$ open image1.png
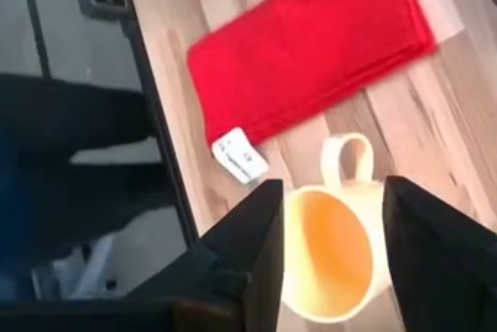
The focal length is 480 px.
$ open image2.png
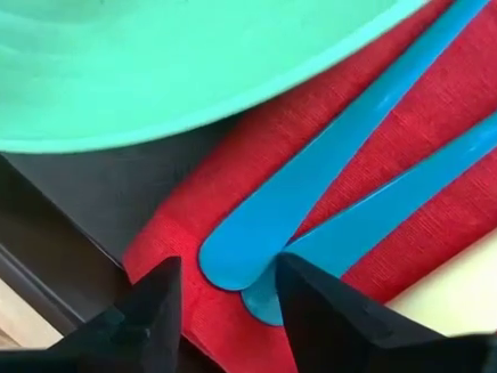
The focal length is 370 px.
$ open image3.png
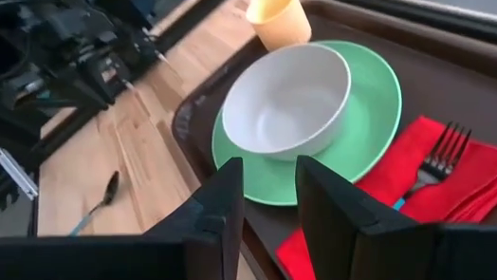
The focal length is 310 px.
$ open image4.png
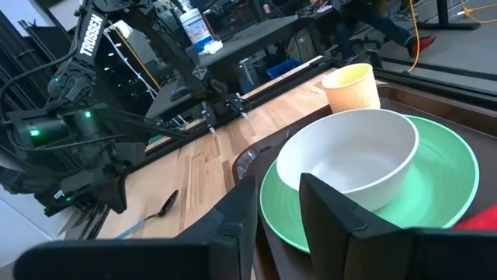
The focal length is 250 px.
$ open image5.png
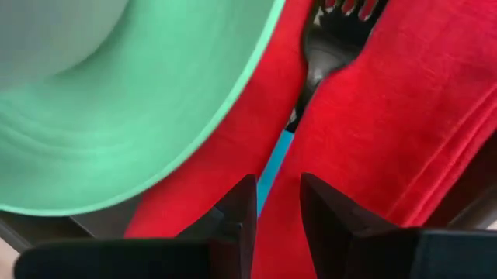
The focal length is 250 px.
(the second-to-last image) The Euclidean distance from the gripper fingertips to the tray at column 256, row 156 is 41.5 centimetres.
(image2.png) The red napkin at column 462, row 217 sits 6.2 centimetres from the gripper's fingertips.
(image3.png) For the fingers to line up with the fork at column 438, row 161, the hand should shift 18.6 centimetres to the right.
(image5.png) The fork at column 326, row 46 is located 6.0 centimetres from the end effector's fingertips.
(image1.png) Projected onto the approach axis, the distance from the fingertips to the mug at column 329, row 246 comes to 17.3 centimetres.
